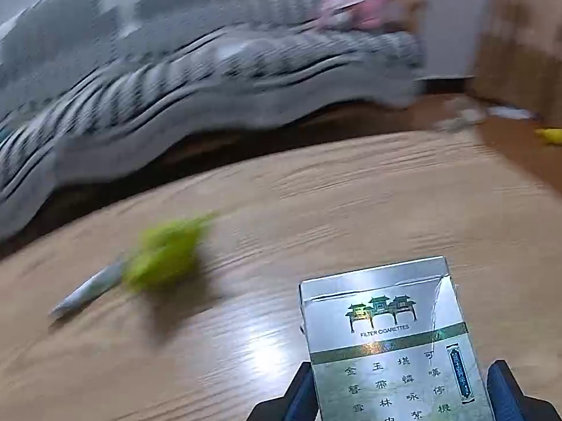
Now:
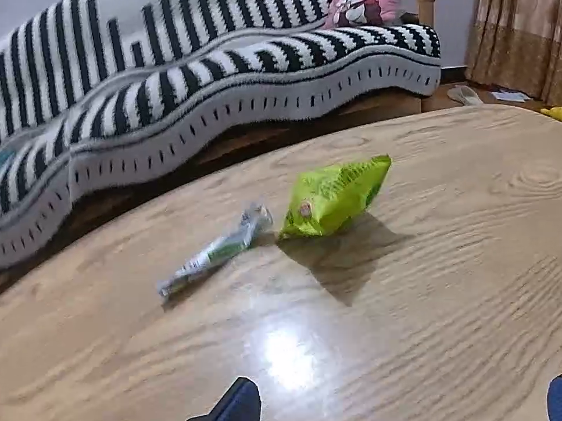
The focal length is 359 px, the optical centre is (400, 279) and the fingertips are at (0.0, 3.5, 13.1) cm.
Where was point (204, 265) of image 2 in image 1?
[77, 300]
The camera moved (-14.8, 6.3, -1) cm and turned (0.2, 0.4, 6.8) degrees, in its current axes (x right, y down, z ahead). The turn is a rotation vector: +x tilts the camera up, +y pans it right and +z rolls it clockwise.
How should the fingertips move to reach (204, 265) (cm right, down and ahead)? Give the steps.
Match in image 1: (77, 300)
Lens distortion: too large to triangulate
Depth ~ 24.6 cm
Right of the camera ~ -15.0 cm
Down from the camera ~ -1.0 cm
From the fingertips = (right, down, depth) - fingertips = (-15.0, -1.0, 24.6) - (0.0, 3.5, 13.1) = (-15.0, -4.5, 11.5) cm
Between the fingers? no
